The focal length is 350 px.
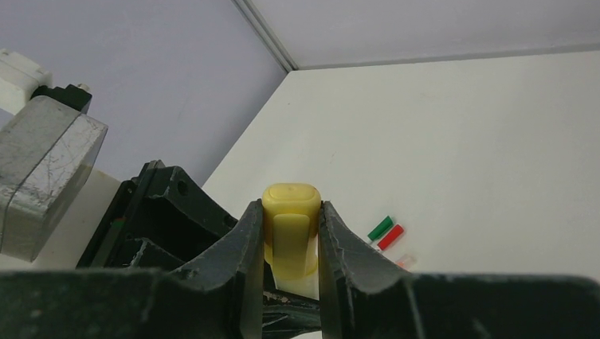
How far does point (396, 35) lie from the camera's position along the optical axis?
0.688 m

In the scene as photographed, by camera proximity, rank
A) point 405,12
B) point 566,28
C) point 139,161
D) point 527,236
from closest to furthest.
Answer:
point 527,236, point 566,28, point 405,12, point 139,161

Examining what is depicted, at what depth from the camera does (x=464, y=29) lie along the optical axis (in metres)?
0.597

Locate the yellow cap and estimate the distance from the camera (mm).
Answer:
(291,226), 134 mm

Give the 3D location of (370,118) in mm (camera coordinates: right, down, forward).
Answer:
(132, -96, 645)

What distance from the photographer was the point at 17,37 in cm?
58.8

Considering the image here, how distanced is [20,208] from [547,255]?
43.5 centimetres

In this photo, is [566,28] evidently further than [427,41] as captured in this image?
No

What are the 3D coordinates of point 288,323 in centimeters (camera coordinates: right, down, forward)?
(-0.6, 8.3, 18.5)

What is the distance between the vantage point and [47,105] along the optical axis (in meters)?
0.111

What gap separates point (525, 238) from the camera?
1.245ft

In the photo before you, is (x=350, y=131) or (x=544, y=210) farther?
(x=350, y=131)

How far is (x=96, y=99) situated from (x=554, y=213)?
0.780m

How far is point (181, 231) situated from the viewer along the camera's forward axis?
16.6 cm

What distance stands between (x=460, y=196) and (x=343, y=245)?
0.408 meters

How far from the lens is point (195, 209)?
167mm

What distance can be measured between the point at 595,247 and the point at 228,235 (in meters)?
0.398

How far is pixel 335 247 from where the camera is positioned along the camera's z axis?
9.4 centimetres
